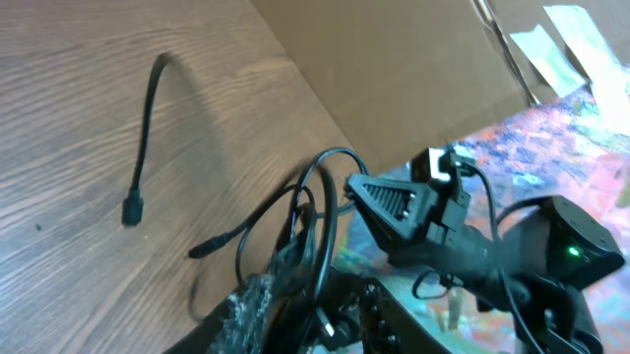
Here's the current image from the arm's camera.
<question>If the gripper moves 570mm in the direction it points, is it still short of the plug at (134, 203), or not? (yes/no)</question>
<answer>No</answer>
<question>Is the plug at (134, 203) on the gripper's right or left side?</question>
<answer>Left</answer>
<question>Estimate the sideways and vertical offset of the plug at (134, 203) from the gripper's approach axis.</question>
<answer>Left 236mm; down 139mm</answer>
